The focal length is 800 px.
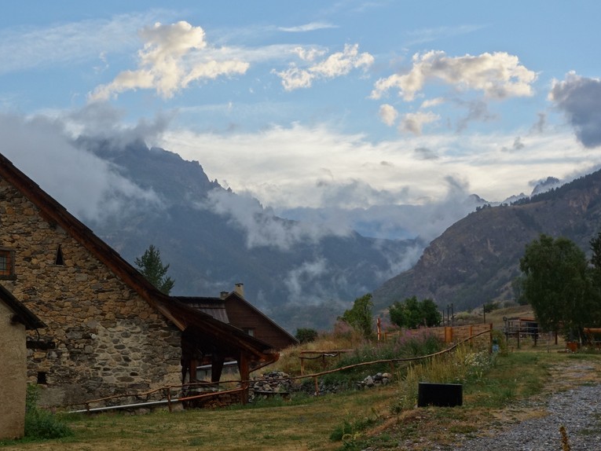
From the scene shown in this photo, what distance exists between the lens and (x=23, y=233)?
24.5 m

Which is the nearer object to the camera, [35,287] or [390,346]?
[35,287]

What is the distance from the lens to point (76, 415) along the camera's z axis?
74.6 feet

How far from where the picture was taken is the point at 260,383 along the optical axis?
3117 cm

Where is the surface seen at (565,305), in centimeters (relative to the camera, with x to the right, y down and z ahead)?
(2282, 687, 6922)

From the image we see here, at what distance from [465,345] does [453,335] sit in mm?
4767

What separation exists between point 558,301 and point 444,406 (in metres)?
57.6

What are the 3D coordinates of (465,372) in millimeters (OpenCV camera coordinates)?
(4739, 4231, 23071)

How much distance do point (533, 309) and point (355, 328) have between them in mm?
34805

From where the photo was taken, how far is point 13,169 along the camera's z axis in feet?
79.8

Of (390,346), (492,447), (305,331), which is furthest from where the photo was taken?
(305,331)

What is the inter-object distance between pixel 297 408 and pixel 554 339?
46.6 metres

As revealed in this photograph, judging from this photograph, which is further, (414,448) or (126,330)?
(126,330)

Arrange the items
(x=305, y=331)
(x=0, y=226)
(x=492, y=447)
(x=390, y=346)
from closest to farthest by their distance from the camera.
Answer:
(x=492, y=447) → (x=0, y=226) → (x=390, y=346) → (x=305, y=331)

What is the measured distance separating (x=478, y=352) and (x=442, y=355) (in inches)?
68.3

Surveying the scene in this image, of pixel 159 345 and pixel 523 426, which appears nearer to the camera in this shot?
pixel 523 426

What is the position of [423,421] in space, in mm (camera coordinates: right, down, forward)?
(2361, 3776, 15473)

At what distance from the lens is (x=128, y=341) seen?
24.7 meters

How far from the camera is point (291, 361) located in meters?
41.0

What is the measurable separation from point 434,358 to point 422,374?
3.98 metres

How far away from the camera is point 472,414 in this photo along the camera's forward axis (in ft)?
53.2

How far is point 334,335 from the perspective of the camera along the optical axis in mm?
46435

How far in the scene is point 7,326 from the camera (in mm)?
16587
